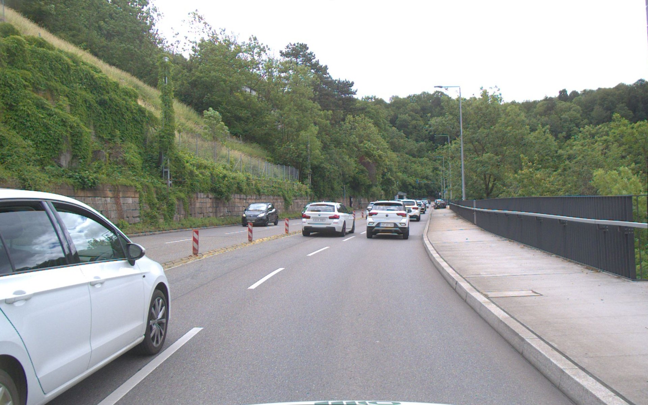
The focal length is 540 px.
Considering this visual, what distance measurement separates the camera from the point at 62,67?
23.4 metres

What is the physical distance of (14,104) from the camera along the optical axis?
65.7 ft

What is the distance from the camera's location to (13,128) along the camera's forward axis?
1995 centimetres

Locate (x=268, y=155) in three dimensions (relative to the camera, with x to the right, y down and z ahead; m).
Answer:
(-7.25, -5.01, 65.23)

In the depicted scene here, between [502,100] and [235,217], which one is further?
[502,100]

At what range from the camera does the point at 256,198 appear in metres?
41.9

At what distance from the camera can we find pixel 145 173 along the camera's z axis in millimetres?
28653

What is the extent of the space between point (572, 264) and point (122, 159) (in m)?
21.2

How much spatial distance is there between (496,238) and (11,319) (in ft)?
55.3

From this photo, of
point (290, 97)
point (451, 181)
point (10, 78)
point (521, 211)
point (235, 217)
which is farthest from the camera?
point (290, 97)

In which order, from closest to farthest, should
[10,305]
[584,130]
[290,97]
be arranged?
[10,305] < [584,130] < [290,97]

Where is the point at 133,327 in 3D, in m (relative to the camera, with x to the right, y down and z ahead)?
(-1.71, 1.07, 4.76)

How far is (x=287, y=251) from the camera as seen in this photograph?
655 inches

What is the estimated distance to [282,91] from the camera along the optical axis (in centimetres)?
7241

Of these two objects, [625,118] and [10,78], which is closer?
[10,78]

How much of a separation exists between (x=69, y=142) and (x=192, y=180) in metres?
10.1

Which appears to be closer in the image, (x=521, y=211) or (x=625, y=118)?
(x=521, y=211)

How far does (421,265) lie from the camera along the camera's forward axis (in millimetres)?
13230

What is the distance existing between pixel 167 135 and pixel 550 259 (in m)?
22.9

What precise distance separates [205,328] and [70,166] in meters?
17.8

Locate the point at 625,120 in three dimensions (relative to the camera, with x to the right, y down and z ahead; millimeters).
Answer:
(15861, -3989, 29189)

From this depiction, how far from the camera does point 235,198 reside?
37.3m

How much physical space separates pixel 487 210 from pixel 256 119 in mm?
50436
